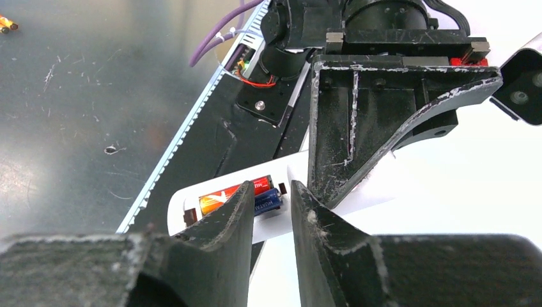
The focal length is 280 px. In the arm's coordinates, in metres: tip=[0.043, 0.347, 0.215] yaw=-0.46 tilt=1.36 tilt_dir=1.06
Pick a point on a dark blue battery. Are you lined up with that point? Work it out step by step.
Dark blue battery: pixel (268, 202)
Where the gripper would land, going straight down: (268, 191)
Offset right in the picture: about 0.000 m
Offset up in the picture: about -0.006 m
Picture right, in the arm's axes = (cos(yaw), sin(yaw)) = (cos(-0.46), sin(-0.46)) = (0.896, -0.444)
Picture up, in the arm's axes = (-sin(yaw), cos(yaw)) = (0.444, 0.896)
Move = offset right * picture right + offset up * picture up = 0.000 * (0.896, -0.444) + (-0.006) * (0.444, 0.896) = (-0.003, -0.005) m
Target = tip + move = (0.043, 0.347) + (-0.003, -0.005) = (0.040, 0.342) m
Distance to move = sqrt((-0.003)^2 + (-0.005)^2) = 0.006 m
Lined up (within 0.02 m)? 0.006 < 0.02, so yes
